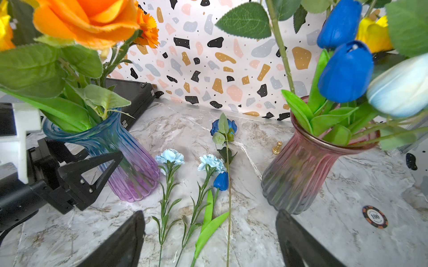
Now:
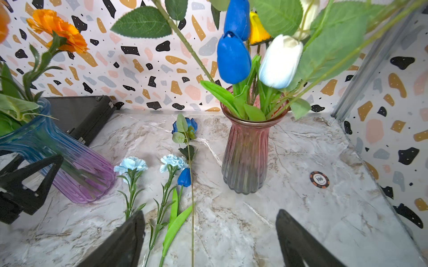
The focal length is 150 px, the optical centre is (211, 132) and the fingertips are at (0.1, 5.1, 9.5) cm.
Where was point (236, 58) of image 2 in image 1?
[359, 74]
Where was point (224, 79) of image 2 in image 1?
[327, 95]
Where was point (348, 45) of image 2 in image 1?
out of view
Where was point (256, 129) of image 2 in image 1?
[329, 152]
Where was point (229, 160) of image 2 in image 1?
[277, 175]
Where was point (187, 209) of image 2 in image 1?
[222, 215]
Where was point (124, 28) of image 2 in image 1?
[229, 25]
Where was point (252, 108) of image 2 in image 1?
[346, 132]
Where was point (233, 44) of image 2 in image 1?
[362, 58]
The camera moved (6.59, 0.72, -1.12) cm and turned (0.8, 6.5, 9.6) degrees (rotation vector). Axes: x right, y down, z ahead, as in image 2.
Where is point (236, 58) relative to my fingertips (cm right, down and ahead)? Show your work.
Match in image 1: (359, 74)
Lens distortion: small
Corrected for the turn = (359, 74) rotated by (-0.8, -6.5, -9.6) degrees = (318, 61)
Disparity in x = 318 - 236 = 82 px
Pixels from centre = 318 - 211 = 107 px
Depth = (focal length * move right - pixels from centre * move ahead) / disparity = (150 * 6.59 - 107 * (-1.12)) / 82 = (988.5 - (-119.84)) / 82 = 1108.34 / 82 = 13.5 cm
Right of the camera: about 2.3 cm
Down from the camera: about -6.3 cm
Offset = (right, down, depth) - fingertips = (2.3, -6.3, 13.5) - (0.1, 5.1, 9.5) = (2.2, -11.4, 4.0) cm
Between the fingers? no
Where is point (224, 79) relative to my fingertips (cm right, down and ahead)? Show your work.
Match in image 1: (327, 95)
Lens distortion: small
Corrected for the turn = (327, 95) rotated by (-0.8, -6.5, -9.6) degrees = (295, 84)
Disparity in x = 295 - 224 = 71 px
Pixels from centre = 295 - 211 = 84 px
Depth = (focal length * move right - pixels from centre * move ahead) / disparity = (150 * 6.59 - 84 * (-1.12)) / 71 = (988.5 - (-94.08)) / 71 = 1082.58 / 71 = 15.2 cm
Right of the camera: about 1.4 cm
Down from the camera: about -5.0 cm
Offset = (right, down, depth) - fingertips = (1.4, -5.0, 15.2) - (0.1, 5.1, 9.5) = (1.3, -10.1, 5.7) cm
Between the fingers? no
